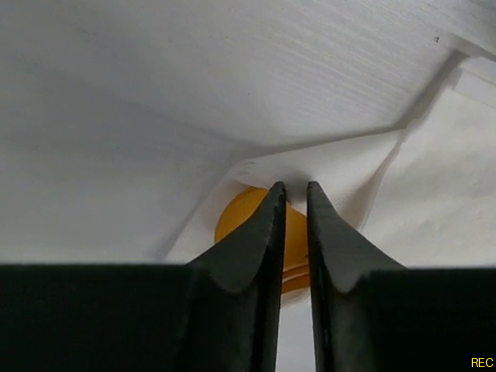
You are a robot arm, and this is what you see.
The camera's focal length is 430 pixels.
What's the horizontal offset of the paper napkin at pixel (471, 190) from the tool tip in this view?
3 inches to the right.

